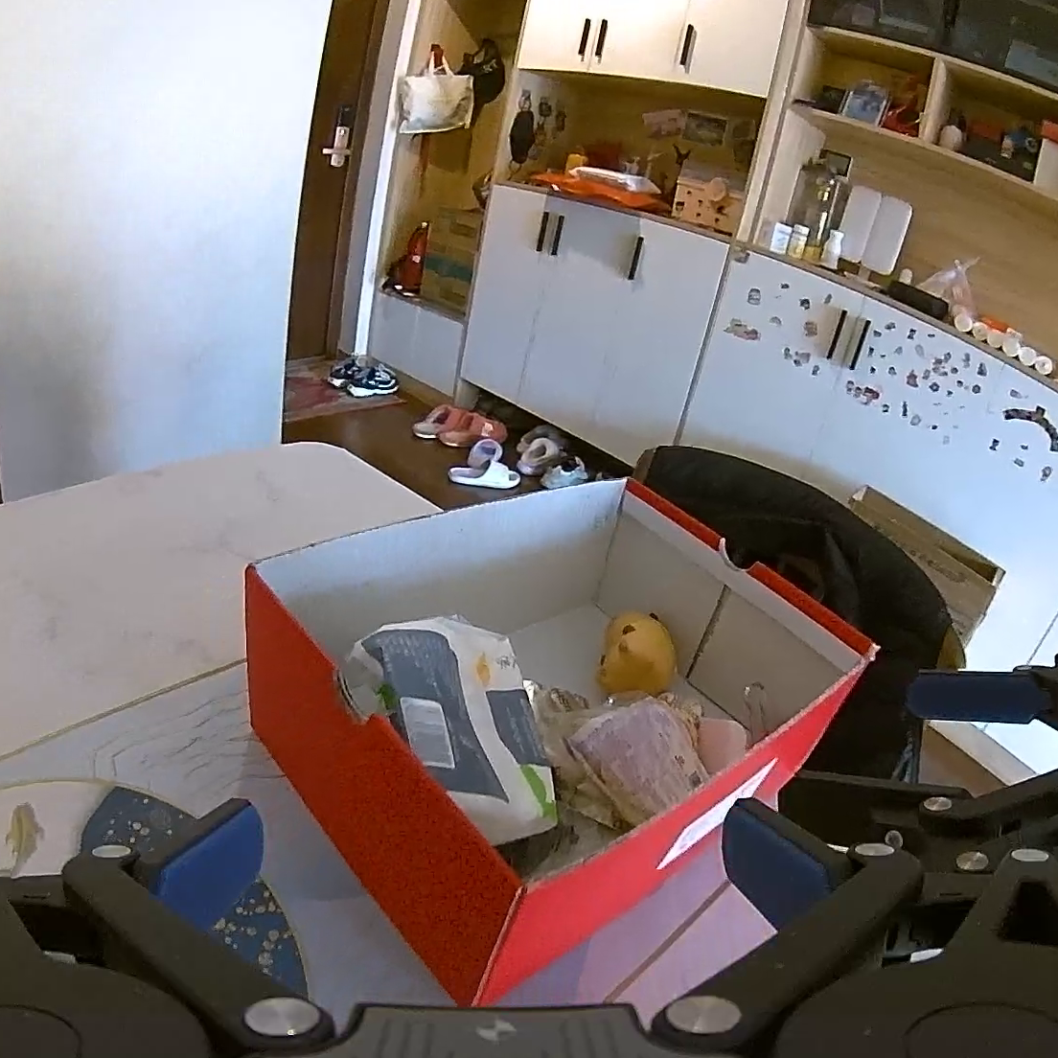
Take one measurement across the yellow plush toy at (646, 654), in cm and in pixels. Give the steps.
Real size ≈ 4.6 cm
Endpoints: (603, 654), (675, 654)
Apparent size = 675 - 603 = 72 px
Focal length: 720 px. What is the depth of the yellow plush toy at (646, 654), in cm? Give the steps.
Depth = focal length · real size / apparent size = 720 · 4.6 / 72 = 46.0 cm
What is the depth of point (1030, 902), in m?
0.071
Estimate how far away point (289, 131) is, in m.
1.018
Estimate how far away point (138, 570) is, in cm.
48.5
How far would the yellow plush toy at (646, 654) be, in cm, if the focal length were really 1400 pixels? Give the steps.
Depth = focal length · real size / apparent size = 1400 · 4.6 / 72 = 89.4 cm
